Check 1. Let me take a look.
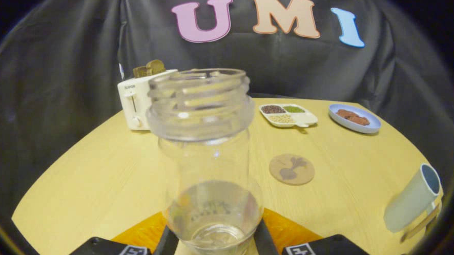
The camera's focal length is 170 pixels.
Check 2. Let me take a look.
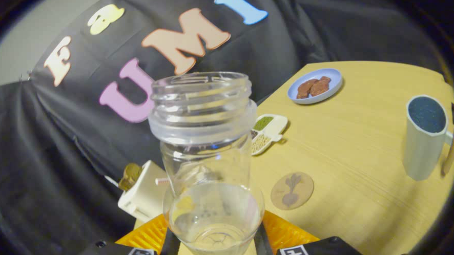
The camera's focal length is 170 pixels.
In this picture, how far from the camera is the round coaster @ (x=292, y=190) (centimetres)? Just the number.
26.1
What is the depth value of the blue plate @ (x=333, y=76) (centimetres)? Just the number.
46.9
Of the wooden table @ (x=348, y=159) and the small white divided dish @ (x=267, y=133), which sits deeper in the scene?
small white divided dish
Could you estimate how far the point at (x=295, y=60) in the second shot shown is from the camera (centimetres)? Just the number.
77.3
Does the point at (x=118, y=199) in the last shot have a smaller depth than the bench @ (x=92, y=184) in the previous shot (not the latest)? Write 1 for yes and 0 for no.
0
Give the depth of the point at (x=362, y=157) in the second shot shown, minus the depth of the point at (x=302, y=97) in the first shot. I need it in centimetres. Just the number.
-54.9
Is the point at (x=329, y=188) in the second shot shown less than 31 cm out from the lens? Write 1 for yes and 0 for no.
1
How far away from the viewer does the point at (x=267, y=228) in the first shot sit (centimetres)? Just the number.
9.7
